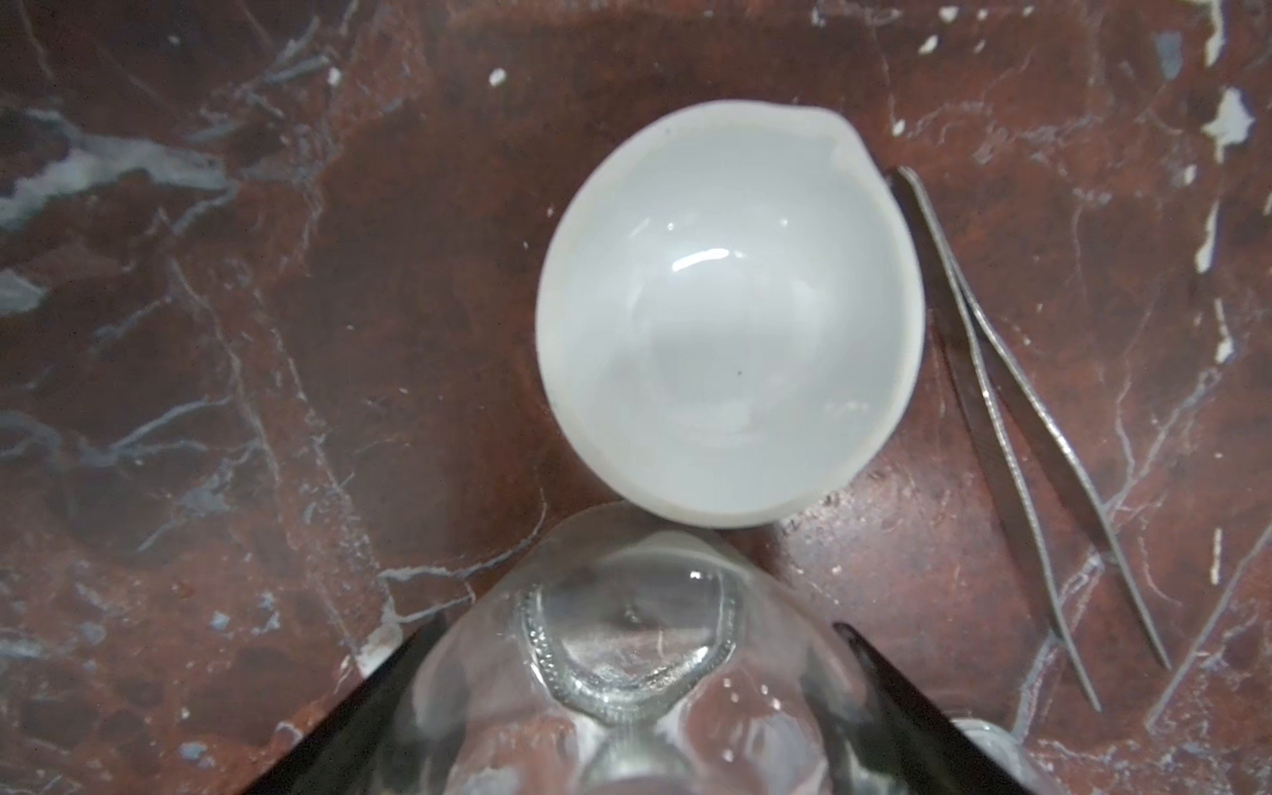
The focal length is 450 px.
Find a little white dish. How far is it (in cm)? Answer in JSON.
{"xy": [731, 307], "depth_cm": 8.3}
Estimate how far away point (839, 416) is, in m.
0.083
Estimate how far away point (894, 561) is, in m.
0.111
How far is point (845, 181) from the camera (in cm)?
7.2
